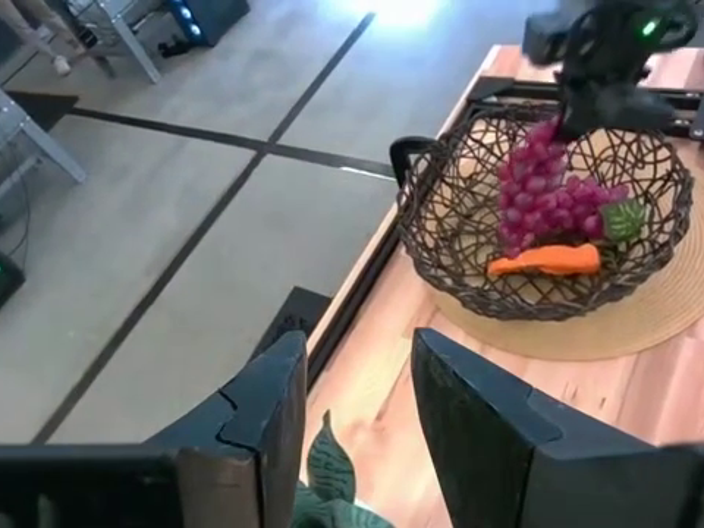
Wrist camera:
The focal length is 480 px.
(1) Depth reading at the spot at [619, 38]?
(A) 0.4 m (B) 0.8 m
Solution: A
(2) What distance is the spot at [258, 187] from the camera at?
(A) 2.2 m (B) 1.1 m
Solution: A
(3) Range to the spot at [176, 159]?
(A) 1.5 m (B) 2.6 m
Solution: B
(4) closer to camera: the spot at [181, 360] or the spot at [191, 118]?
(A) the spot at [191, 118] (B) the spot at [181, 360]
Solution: B
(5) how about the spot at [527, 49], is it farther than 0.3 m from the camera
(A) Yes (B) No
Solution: A
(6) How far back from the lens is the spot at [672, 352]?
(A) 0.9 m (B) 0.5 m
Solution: B
